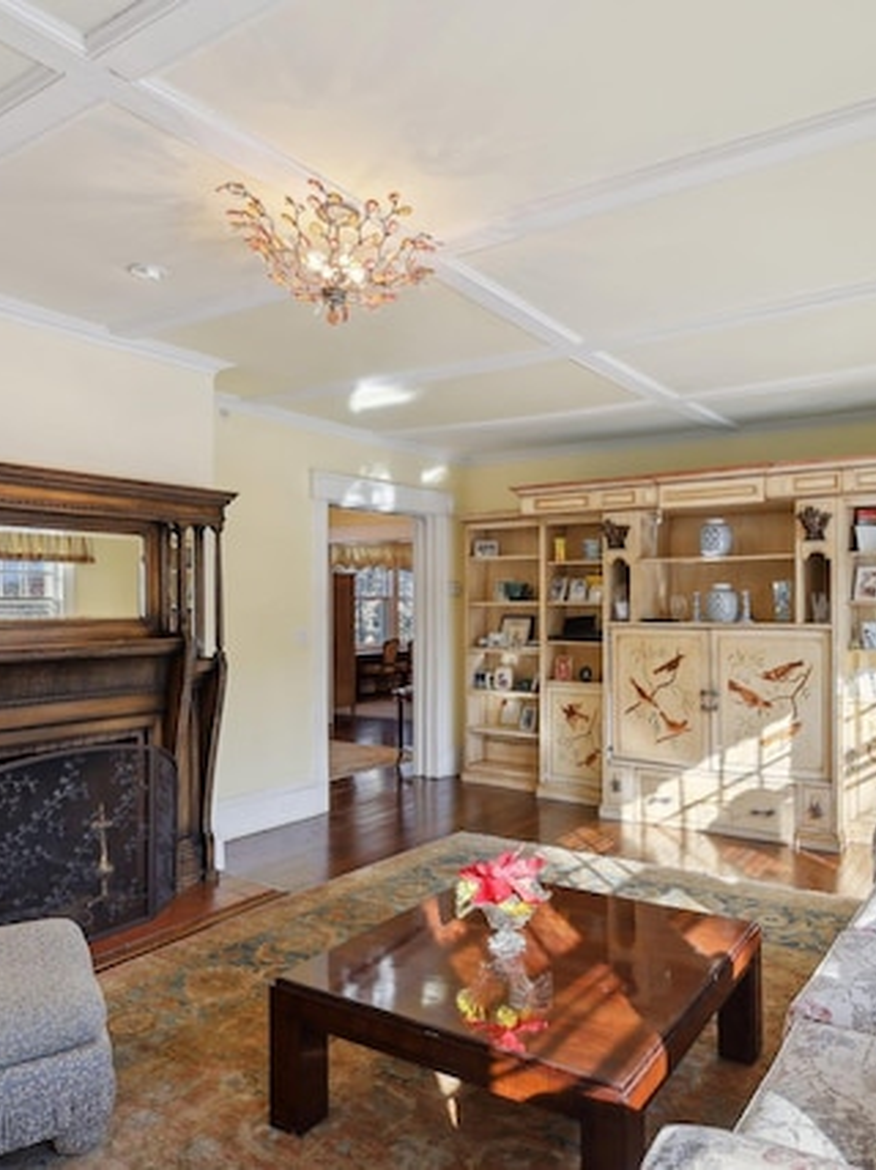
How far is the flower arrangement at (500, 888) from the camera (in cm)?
235.9
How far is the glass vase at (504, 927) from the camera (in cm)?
237.9
